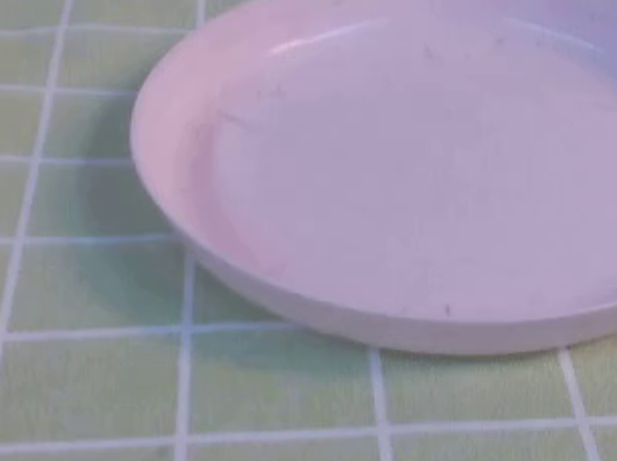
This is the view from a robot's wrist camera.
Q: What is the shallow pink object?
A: It is a shallow plate or dish.
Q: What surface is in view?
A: A green checked cloth or mat
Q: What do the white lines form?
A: The white lines form a grid of squares.
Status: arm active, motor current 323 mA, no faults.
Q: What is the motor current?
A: 323 mA
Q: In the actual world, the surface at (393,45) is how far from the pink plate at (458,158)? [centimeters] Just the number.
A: 6.9
